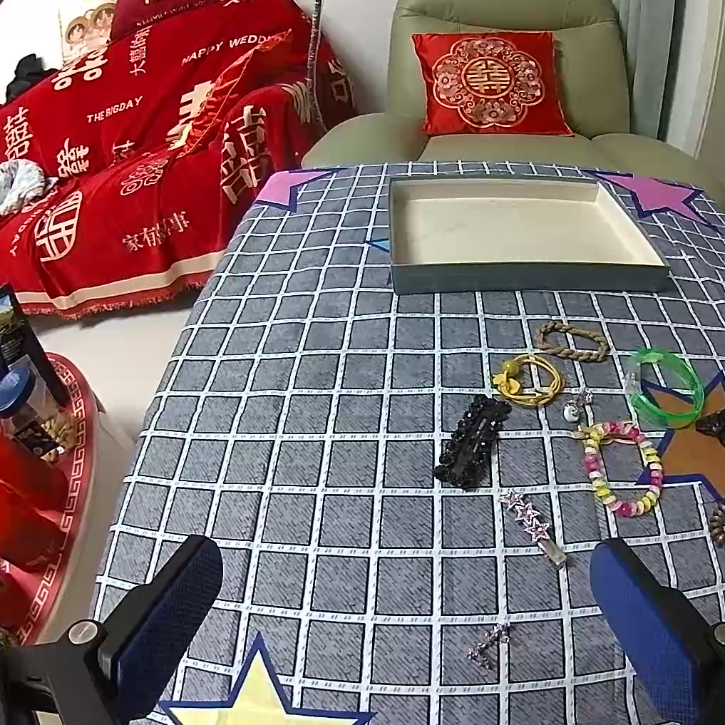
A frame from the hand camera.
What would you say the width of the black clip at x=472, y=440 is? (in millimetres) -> 31
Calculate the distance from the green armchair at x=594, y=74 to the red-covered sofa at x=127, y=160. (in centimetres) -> 164
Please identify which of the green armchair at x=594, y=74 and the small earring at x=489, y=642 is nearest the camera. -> small earring
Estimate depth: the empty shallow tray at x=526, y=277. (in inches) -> 16
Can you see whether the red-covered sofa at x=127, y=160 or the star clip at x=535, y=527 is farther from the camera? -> red-covered sofa
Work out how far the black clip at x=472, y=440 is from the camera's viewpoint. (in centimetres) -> 31
